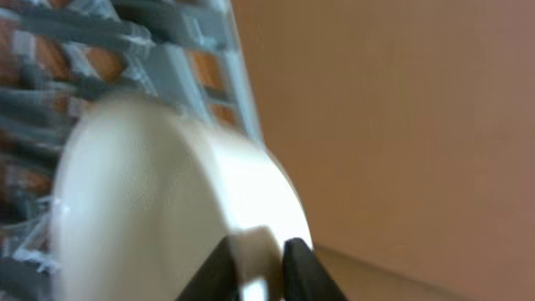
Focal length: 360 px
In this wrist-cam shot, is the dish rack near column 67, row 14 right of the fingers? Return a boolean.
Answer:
false
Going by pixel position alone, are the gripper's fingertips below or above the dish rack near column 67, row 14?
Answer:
below
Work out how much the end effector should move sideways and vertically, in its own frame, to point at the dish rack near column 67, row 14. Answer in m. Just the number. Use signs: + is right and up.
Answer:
[-0.09, 0.05]
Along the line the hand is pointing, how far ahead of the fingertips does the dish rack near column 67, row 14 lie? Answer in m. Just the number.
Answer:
0.11
